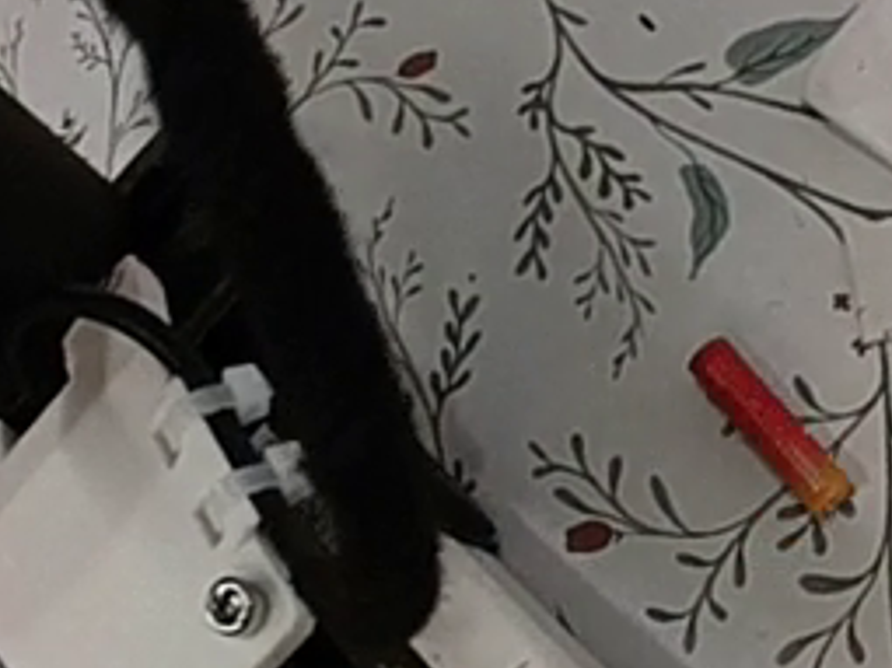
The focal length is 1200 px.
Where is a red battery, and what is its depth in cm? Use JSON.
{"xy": [729, 379], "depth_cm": 24.3}
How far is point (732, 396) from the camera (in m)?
0.24
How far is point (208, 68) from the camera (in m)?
0.05
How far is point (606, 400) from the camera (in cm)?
25.6
